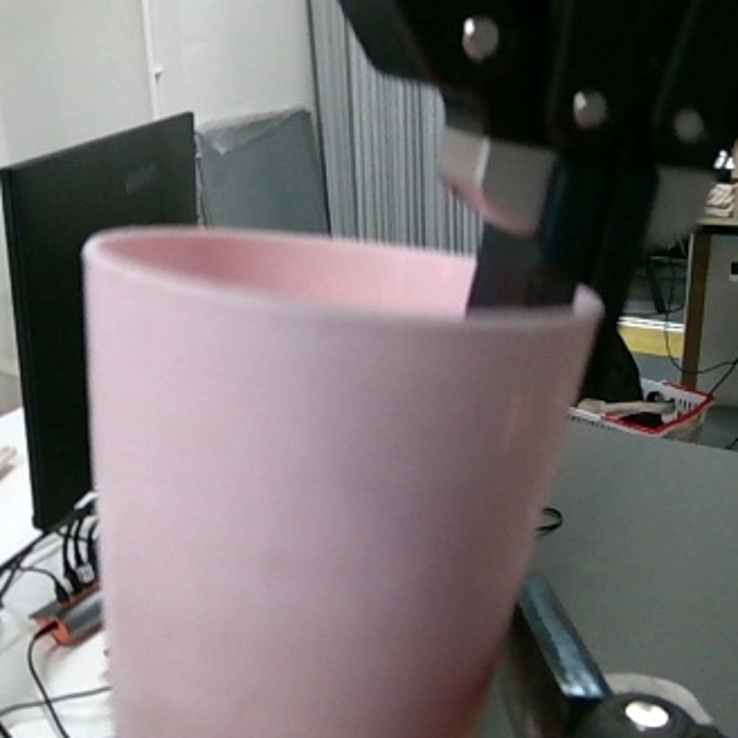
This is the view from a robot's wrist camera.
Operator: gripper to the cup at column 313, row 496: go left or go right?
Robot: right
